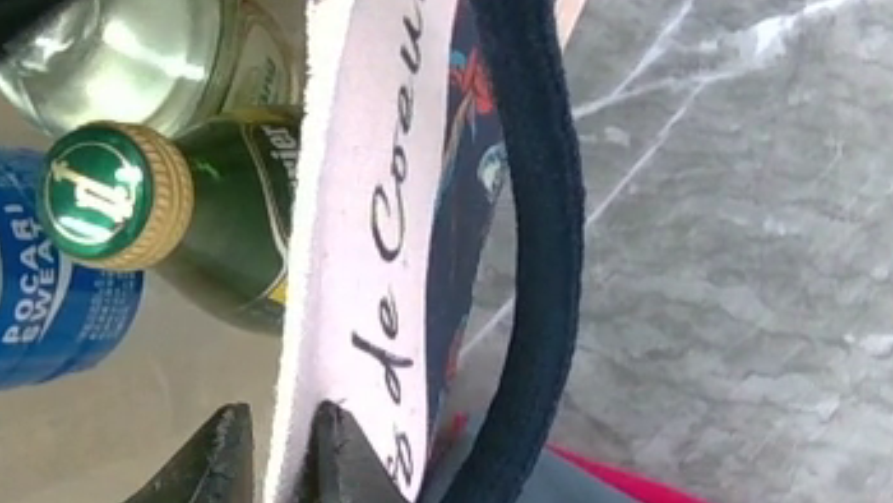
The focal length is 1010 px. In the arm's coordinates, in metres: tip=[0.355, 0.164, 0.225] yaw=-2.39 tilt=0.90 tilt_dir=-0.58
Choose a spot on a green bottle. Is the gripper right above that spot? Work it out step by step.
Green bottle: at (233, 192)
Where the gripper would land: (488, 349)
Error right in the image ≈ -0.038 m
Error up in the image ≈ 0.043 m
Image right, in the arm's axes = (cos(yaw), sin(yaw)) = (cos(-2.39), sin(-2.39)) = (-0.731, -0.683)
Image up, in the arm's axes = (-sin(yaw), cos(yaw)) = (0.683, -0.731)
Move = error right × image right + error up × image up = -0.038 × (-0.731, -0.683) + 0.043 × (0.683, -0.731) = (0.057, -0.005) m
New position = tip + move = (0.355, 0.164) + (0.057, -0.005) = (0.412, 0.159) m
Distance to move = √(0.057² + (-0.005)²) = 0.057 m
Lined up (within 0.02 m)? 0.057 ≥ 0.02, so no
